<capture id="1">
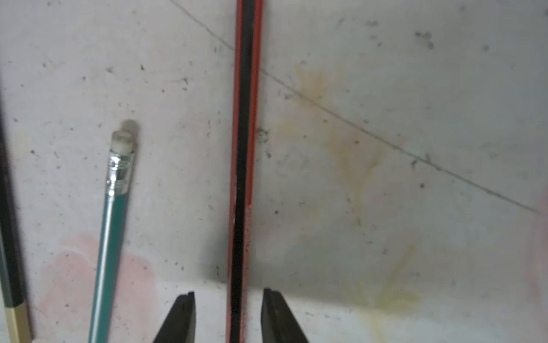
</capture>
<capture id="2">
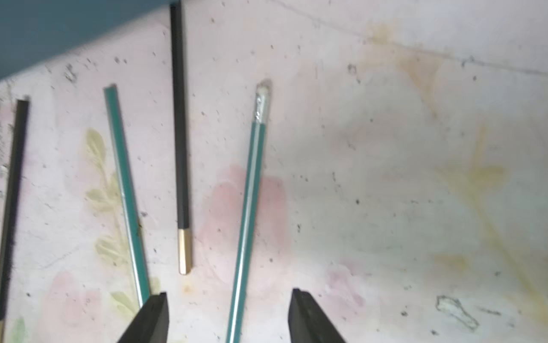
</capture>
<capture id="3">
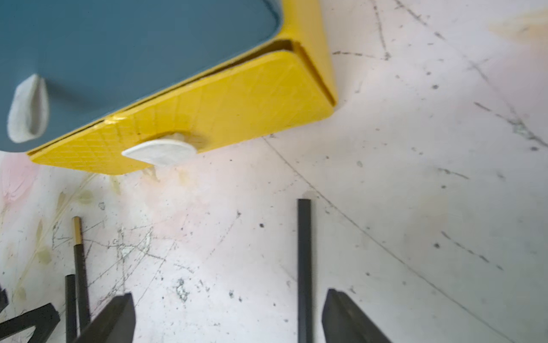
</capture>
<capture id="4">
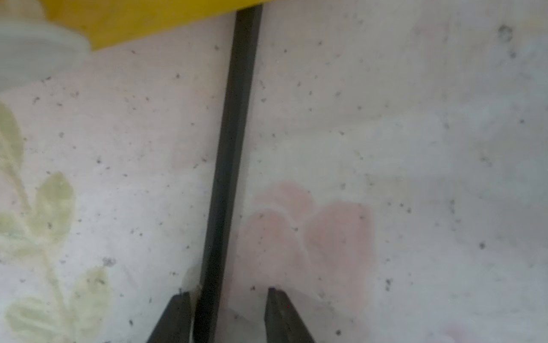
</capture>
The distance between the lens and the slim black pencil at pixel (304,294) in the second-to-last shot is 15.4 centimeters.
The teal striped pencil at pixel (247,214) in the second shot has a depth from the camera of 16.1 centimeters.
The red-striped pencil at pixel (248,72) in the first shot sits 8.5 centimeters from the camera.
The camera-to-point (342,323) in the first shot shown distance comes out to 11.8 centimeters.
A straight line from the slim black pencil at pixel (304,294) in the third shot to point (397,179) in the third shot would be 7.0 centimeters long.
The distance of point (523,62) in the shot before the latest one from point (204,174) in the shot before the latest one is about 16.8 centimeters.
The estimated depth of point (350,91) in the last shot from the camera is 9.4 centimeters.
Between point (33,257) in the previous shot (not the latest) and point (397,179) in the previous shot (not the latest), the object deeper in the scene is point (33,257) in the previous shot (not the latest).
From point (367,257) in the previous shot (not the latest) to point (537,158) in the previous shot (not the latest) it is 7.5 centimeters.
